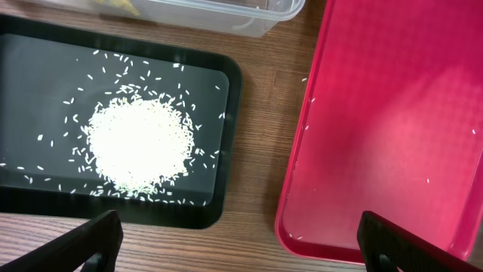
whats the distance gripper tips -> the red tray near [388, 143]
No need to be exact. 31 cm
What's the left-right separation from the fingertips to the black tray near [34, 199]? No need to be exact. 23 cm to the left
What's the camera depth reading for the black tray near [34, 199]? No need to be exact. 27 cm
